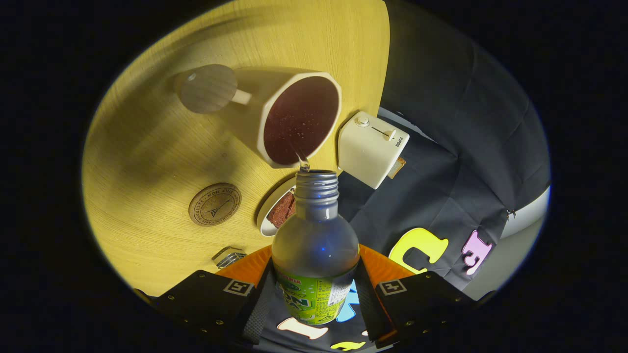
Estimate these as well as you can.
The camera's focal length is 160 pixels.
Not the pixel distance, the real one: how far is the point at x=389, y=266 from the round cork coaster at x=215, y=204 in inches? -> 8.5
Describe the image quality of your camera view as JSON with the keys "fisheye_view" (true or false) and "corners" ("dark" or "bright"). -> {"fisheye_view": true, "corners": "dark"}
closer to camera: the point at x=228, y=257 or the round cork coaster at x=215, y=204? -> round cork coaster
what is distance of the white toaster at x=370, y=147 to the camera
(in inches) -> 13.7
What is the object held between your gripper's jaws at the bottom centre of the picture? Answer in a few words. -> An open bottle with a green label
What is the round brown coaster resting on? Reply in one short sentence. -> The coaster is resting on the wooden tabletop.
